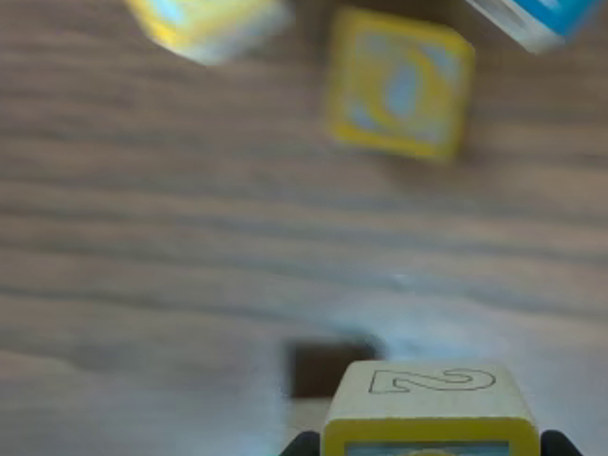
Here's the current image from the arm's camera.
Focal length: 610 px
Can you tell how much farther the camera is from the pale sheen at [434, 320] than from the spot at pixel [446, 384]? around 0.095 m
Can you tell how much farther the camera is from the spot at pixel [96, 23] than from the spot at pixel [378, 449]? around 0.104 m
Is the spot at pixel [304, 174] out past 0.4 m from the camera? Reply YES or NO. NO
